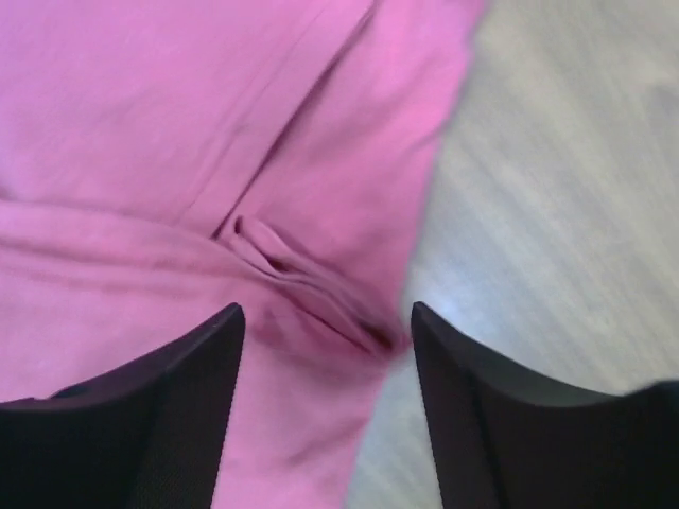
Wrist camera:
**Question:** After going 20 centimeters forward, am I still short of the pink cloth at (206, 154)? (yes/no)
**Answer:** no

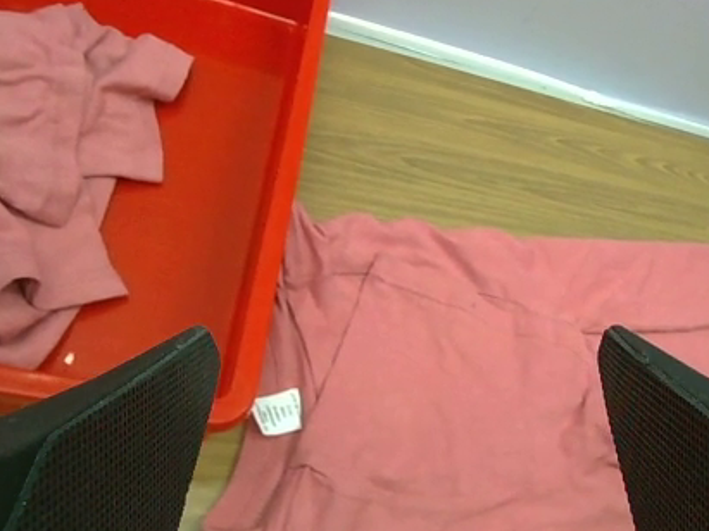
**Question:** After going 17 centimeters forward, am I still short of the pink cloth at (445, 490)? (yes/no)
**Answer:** no

